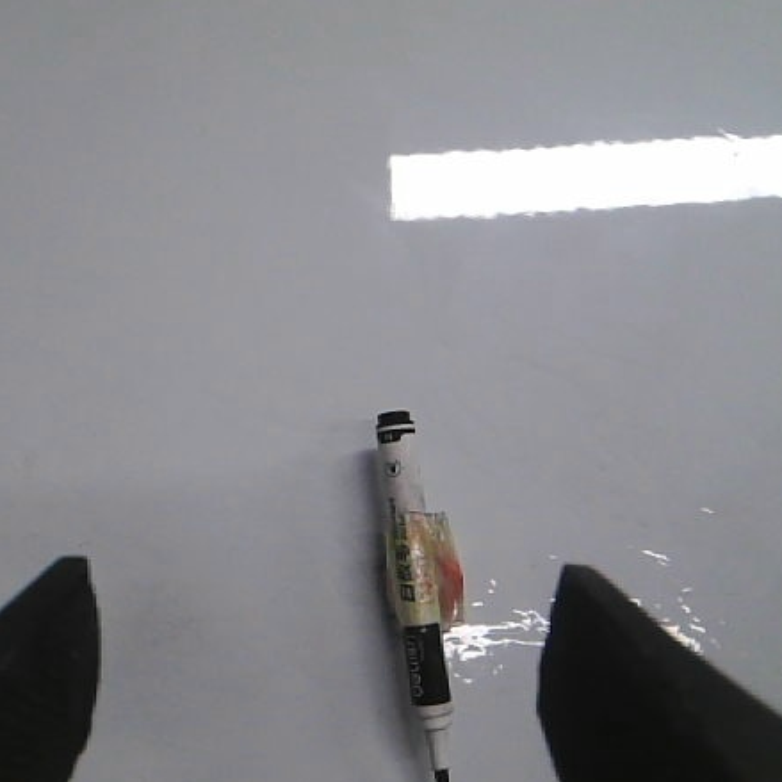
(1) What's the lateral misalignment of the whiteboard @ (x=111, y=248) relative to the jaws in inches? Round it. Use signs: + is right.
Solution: -4
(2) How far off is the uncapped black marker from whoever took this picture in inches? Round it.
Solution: 13
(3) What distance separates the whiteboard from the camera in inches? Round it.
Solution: 15
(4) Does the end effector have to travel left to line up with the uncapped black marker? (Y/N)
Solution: N
